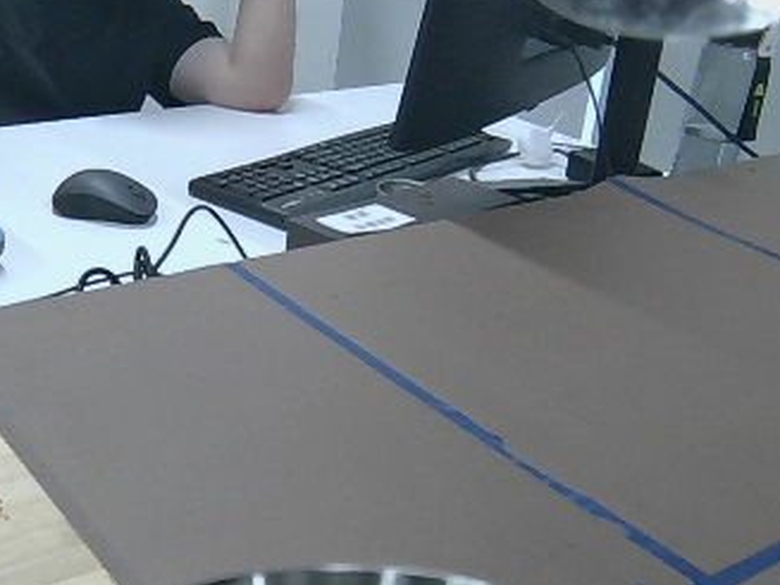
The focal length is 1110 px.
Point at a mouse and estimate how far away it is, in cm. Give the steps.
Position in the image: (96, 192)
Opposite edges: (56, 190), (156, 201)
Apparent span = sqrt((156 - 56)^2 + (201 - 190)^2) = 101 px
Real span ≈ 9.9 cm
Distance from the camera = focal length * real span / apparent span = 1110 * 9.9 / 101 = 108.8 cm
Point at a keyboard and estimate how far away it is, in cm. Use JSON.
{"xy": [342, 173], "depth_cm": 123.4}
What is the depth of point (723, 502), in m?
0.549
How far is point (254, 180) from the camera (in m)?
1.192
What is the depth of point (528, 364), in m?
0.669
